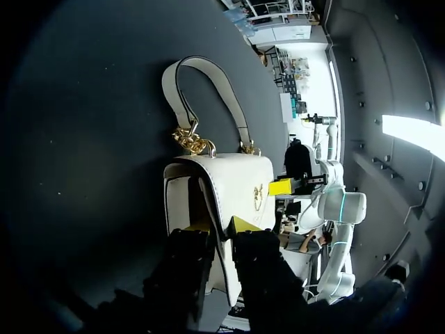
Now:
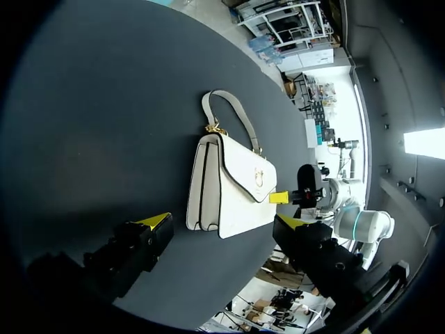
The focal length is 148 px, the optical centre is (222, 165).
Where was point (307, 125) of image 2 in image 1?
[283, 99]
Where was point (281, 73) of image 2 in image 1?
[252, 45]
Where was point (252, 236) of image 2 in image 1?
hidden
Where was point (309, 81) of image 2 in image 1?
[282, 54]
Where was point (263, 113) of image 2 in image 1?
[247, 89]
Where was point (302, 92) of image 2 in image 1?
[273, 65]
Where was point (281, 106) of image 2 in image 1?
[262, 80]
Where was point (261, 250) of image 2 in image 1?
hidden
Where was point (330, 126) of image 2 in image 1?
[302, 99]
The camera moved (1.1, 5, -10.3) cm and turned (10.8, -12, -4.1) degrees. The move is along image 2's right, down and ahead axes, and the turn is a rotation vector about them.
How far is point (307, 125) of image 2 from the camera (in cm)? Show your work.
Match in image 1: (283, 99)
Lens distortion: too large to triangulate
Depth by eye ≈ 138.2 cm
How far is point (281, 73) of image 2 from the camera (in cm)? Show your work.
Match in image 1: (252, 45)
Lens distortion: too large to triangulate
Depth by eye ≈ 415.7 cm
